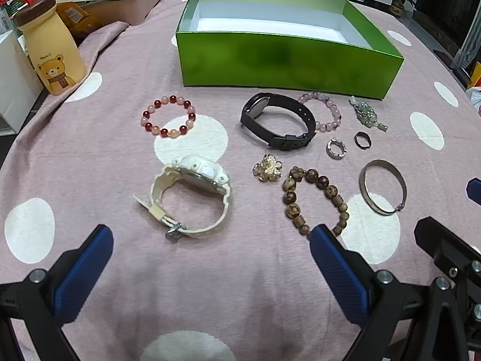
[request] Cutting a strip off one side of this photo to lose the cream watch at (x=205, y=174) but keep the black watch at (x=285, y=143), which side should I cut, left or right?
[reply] Left.
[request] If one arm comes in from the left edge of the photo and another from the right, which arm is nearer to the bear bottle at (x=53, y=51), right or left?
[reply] Left.
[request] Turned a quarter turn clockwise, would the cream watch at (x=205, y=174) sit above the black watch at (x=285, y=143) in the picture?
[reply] Yes.
